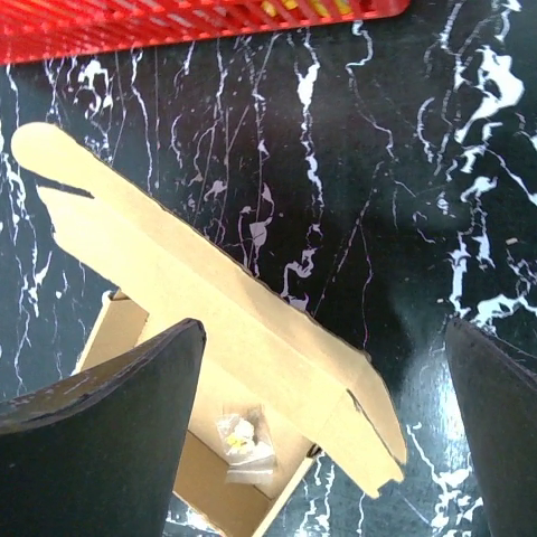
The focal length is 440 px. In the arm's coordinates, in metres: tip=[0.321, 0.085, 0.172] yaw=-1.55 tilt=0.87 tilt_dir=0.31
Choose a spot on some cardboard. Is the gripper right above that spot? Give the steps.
Cardboard: pixel (273, 360)
Going straight down, the gripper lands at: (404, 290)
Gap right in the picture ~ -0.054 m
Gap up in the picture ~ -0.031 m
Picture right, in the arm's axes = (cos(yaw), sin(yaw)) = (cos(-1.55), sin(-1.55)) = (0.021, -1.000)
Picture up, in the arm's axes = (-sin(yaw), cos(yaw)) = (1.000, 0.021)
Move = gap right * picture right + gap up * picture up = -0.054 * (0.021, -1.000) + (-0.031) * (1.000, 0.021) = (-0.032, 0.053) m
Target = tip + move = (0.321, 0.085) + (-0.032, 0.053) = (0.289, 0.138) m
Length of the move = sqrt((-0.032)**2 + 0.053**2) = 0.062 m
Lined up (within 0.02 m)? 0.062 >= 0.02, so no
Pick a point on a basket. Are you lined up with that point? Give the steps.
Basket: pixel (11, 30)
Going straight down, the gripper lands at: (404, 290)
Gap right in the picture ~ -0.244 m
Gap up in the picture ~ 0.175 m
Picture right, in the arm's axes = (cos(yaw), sin(yaw)) = (cos(-1.55), sin(-1.55)) = (0.021, -1.000)
Picture up, in the arm's axes = (-sin(yaw), cos(yaw)) = (1.000, 0.021)
Move = gap right * picture right + gap up * picture up = -0.244 * (0.021, -1.000) + 0.175 * (1.000, 0.021) = (0.170, 0.248) m
Target = tip + move = (0.321, 0.085) + (0.170, 0.248) = (0.491, 0.333) m
Length of the move = sqrt(0.170**2 + 0.248**2) = 0.301 m
Lined up (within 0.02 m)? 0.301 >= 0.02, so no
